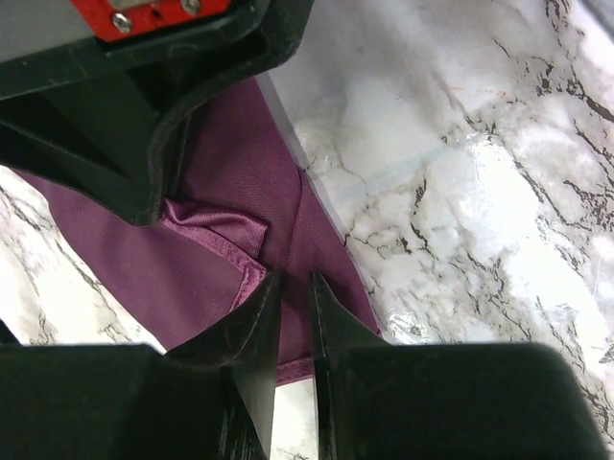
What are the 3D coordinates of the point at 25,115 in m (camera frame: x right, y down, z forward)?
(-0.070, -0.029, 0.091)

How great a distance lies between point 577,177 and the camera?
0.122 m

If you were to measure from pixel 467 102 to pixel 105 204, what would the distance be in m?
0.133

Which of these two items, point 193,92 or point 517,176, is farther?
point 517,176

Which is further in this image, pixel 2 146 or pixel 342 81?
pixel 342 81

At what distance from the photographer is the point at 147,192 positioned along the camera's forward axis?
0.126 metres

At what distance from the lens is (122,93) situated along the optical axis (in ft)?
0.286

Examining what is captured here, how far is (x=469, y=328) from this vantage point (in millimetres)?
147

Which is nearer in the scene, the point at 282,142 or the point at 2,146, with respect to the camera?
the point at 2,146

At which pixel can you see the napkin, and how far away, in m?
[210, 279], 0.160 m

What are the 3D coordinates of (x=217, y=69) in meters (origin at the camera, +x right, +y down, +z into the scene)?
(-0.016, -0.028, 0.064)

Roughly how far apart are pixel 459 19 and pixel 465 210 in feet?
0.203

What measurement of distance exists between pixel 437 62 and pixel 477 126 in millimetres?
25

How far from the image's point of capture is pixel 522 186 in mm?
127

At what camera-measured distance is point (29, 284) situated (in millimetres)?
205

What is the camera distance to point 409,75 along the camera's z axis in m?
0.125

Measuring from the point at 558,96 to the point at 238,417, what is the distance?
0.419 feet

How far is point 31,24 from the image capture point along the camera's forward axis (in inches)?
1.95
